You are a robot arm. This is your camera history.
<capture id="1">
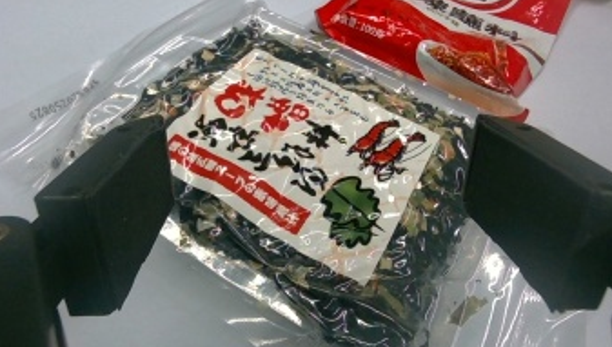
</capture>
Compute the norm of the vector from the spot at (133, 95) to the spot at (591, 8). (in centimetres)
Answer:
36.7
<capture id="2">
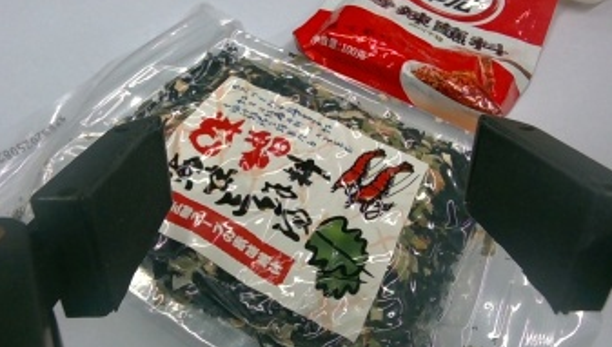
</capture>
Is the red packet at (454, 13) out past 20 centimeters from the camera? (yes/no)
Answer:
Yes
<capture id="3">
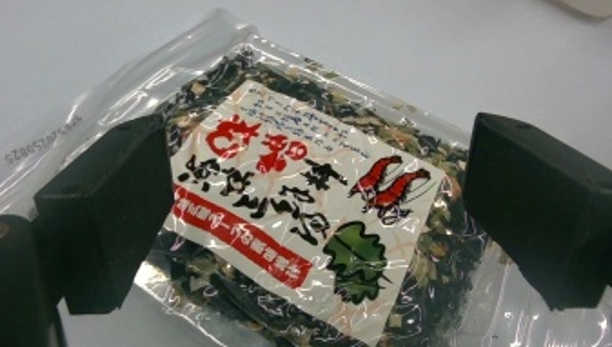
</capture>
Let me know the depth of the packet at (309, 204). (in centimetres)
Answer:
17.9
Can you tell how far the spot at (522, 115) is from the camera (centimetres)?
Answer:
25.4
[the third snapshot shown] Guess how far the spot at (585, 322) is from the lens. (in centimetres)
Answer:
16.6
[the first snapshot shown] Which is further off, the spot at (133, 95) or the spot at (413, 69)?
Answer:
spot at (413, 69)
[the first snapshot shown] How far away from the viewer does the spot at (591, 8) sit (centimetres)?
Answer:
33.1
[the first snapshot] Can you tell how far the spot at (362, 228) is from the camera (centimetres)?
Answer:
17.3
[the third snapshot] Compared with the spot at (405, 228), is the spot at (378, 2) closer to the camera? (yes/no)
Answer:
No
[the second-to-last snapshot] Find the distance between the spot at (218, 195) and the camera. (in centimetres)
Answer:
17.7
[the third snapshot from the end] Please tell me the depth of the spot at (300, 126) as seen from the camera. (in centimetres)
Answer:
20.3
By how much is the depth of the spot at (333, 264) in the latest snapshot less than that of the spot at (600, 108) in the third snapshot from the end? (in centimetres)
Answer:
9.6
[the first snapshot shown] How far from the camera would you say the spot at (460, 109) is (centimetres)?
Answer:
23.0
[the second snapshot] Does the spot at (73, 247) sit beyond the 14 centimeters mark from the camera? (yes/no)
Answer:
No
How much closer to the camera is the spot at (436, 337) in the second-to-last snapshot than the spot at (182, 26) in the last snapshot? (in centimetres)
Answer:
11.1
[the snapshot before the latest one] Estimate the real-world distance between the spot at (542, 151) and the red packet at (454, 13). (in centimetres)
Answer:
26.1
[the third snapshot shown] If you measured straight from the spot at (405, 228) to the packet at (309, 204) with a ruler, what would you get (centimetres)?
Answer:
4.4
